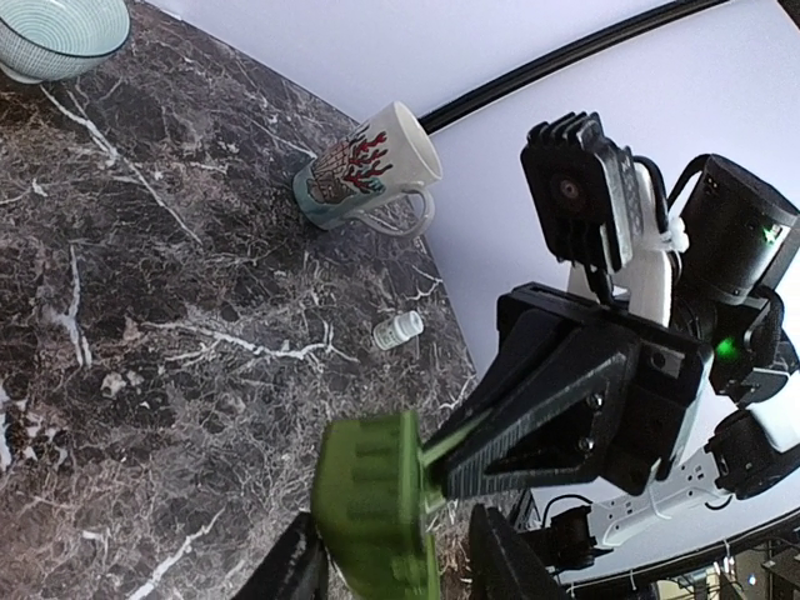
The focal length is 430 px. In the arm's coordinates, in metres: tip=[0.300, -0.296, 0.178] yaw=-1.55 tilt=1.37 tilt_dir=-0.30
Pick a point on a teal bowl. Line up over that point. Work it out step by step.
Teal bowl: pixel (65, 30)
Going straight down, the gripper lands at: (114, 544)
Offset right in the image ≈ -0.207 m
Offset up in the image ≈ 0.247 m
Image right, in the arm's axes = (cos(yaw), sin(yaw)) = (cos(-1.55), sin(-1.55)) = (0.021, -1.000)
Image up, in the arm's axes = (-sin(yaw), cos(yaw)) = (1.000, 0.021)
Move = offset right * image right + offset up * image up = -0.207 * (0.021, -1.000) + 0.247 * (1.000, 0.021) = (0.243, 0.212) m
Target = tip + move = (0.300, -0.296) + (0.243, 0.212) = (0.543, -0.084) m
Length of the move = sqrt(0.243^2 + 0.212^2) = 0.322 m
Already lined up (within 0.02 m)? 0.322 >= 0.02, so no
